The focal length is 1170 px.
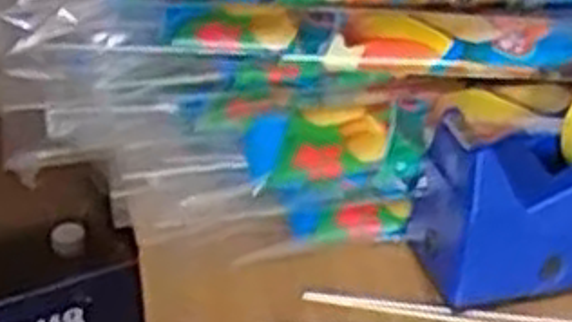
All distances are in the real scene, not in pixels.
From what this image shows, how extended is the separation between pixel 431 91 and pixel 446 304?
143 mm

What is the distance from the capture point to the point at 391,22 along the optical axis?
717 millimetres

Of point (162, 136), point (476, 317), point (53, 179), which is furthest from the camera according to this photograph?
point (53, 179)

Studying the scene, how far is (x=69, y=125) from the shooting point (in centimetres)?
70.1

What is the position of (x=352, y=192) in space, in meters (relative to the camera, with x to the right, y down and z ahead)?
(0.038, 0.018, 0.665)

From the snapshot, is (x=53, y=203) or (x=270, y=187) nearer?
(x=270, y=187)

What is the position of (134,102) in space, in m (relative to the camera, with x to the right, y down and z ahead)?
(-0.089, -0.035, 0.695)

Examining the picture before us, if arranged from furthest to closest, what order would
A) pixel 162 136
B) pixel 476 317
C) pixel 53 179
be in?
pixel 53 179 → pixel 162 136 → pixel 476 317

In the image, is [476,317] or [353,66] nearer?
[476,317]

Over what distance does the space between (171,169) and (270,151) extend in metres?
0.061

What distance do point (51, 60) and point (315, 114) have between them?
6.79 inches

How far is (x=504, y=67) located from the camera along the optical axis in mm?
699

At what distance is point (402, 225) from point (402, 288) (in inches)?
1.82

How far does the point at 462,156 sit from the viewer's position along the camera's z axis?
599mm

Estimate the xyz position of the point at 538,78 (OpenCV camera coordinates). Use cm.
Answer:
(15.2, -5.0, 69.7)

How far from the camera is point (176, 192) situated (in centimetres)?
68.1

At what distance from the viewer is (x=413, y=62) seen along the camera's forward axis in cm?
69.8

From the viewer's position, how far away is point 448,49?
699mm

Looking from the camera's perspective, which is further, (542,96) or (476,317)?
(542,96)

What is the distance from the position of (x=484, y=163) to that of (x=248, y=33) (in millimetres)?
193

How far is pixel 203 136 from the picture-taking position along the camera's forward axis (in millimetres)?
684

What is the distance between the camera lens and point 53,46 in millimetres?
723

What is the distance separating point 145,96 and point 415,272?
0.621 feet
